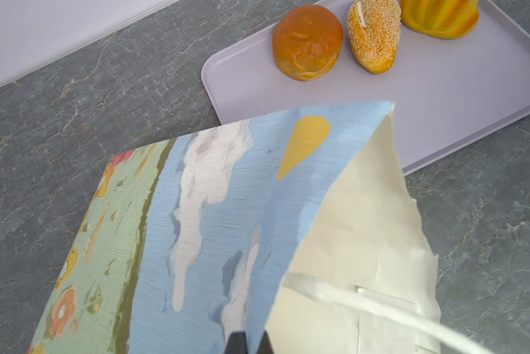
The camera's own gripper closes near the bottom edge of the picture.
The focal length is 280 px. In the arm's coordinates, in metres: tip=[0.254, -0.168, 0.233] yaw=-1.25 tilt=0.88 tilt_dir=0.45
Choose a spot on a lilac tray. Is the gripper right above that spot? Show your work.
Lilac tray: at (461, 86)
Going straight down, the gripper lands at: (273, 327)
Gap right in the image: about 0.245 m
Gap up in the image: about 0.249 m
Image right, in the arm's axes = (cos(yaw), sin(yaw)) = (cos(-1.25), sin(-1.25)) = (0.315, -0.949)
Image up, in the arm's axes = (-sin(yaw), cos(yaw)) = (0.949, 0.315)
Move = gap right * image right + gap up * image up = 0.245 * (0.315, -0.949) + 0.249 * (0.949, 0.315) = (0.313, -0.154) m
Target = tip + move = (0.254, -0.168) + (0.313, -0.154) = (0.567, -0.322) m
Distance to move = sqrt(0.313^2 + (-0.154)^2) = 0.349 m
Lined up (within 0.02 m)? 0.349 >= 0.02, so no
